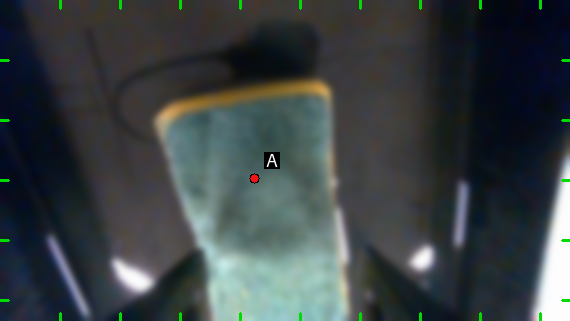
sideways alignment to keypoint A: Left by 9 mm
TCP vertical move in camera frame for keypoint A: Up
